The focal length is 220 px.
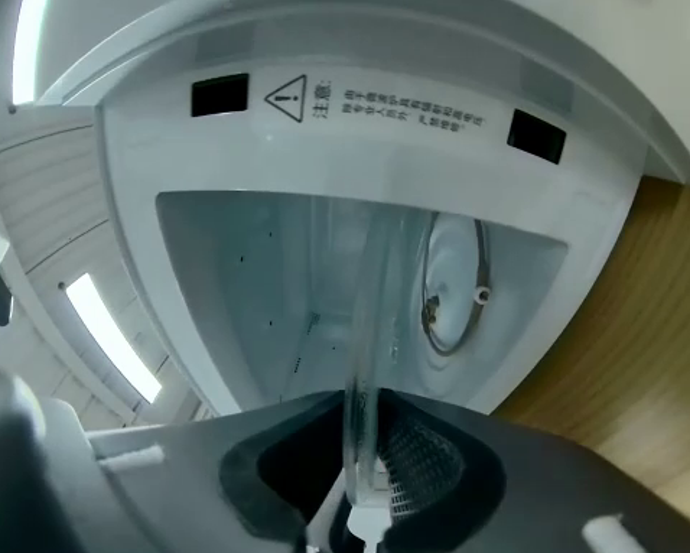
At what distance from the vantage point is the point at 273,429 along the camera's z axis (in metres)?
0.06

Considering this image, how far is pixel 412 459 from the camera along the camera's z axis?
0.07 m

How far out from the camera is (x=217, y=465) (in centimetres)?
4.0

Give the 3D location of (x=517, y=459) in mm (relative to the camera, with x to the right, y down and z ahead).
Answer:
(46, 50, 37)

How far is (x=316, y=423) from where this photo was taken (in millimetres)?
72

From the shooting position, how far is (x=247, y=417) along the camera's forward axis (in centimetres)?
6.5

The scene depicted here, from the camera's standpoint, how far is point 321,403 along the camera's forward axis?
0.274 feet

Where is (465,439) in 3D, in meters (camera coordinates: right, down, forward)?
(0.037, 0.051, 0.051)

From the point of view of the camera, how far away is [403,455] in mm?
74

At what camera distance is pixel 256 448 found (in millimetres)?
50

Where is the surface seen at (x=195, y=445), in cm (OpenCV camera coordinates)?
(-4.4, 4.7, 4.6)

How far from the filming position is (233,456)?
4.5 cm
